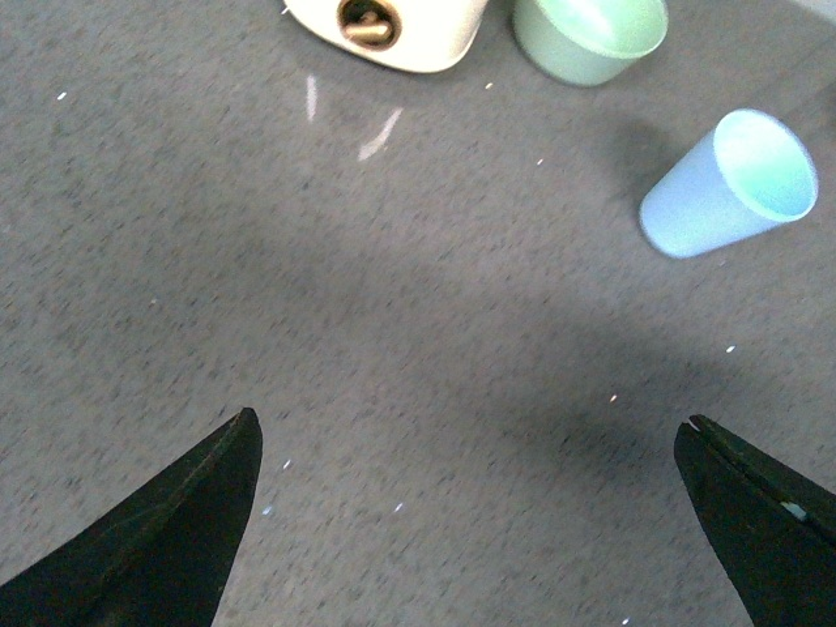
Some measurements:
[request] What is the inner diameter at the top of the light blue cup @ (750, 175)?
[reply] 7.3 cm.
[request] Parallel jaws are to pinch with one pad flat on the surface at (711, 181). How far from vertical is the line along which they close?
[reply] 82°.
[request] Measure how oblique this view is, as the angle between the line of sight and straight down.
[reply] 26°.
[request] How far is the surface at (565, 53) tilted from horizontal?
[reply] 76°.
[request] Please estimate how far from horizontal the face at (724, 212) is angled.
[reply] 85°.
